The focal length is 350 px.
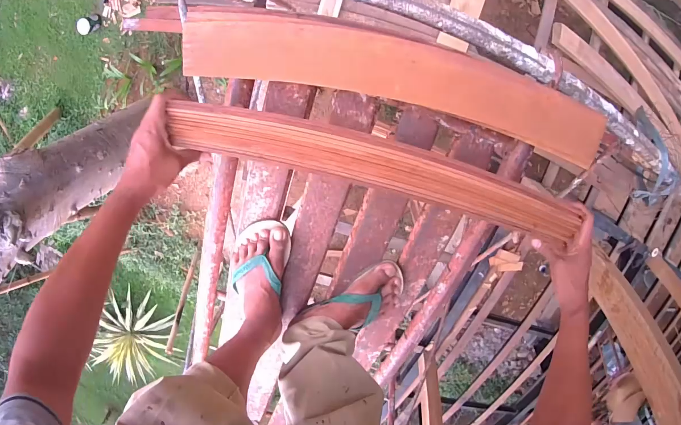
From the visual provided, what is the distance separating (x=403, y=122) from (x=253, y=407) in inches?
31.49

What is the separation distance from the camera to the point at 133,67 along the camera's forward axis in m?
1.963

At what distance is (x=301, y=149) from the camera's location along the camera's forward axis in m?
0.411

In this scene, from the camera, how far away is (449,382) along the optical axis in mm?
3059

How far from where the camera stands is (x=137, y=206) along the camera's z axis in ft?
1.153

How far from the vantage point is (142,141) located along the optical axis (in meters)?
0.361

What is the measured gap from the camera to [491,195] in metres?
0.421

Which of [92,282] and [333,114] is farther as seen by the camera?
[333,114]

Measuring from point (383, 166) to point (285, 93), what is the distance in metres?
0.189

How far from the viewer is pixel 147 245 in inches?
104.09

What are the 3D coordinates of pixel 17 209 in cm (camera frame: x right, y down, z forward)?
(-112.9, -5.8, 85.0)

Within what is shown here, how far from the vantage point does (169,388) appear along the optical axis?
0.332 m

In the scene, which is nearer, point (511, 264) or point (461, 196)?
point (461, 196)

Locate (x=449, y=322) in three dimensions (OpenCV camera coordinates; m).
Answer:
(0.752, 0.712, 2.196)

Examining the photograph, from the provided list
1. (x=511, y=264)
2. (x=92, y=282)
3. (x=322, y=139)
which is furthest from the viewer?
(x=511, y=264)

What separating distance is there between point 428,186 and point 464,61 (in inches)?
6.54

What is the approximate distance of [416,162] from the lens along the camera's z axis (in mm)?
413

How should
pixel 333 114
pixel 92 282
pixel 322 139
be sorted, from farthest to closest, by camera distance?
pixel 333 114
pixel 322 139
pixel 92 282

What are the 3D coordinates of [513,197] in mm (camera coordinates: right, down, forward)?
(228, -25, 421)

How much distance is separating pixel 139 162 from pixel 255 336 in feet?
1.118

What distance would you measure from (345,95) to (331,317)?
0.364 metres

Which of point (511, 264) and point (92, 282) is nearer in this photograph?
point (92, 282)

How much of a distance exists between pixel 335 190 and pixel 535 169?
2.175 m
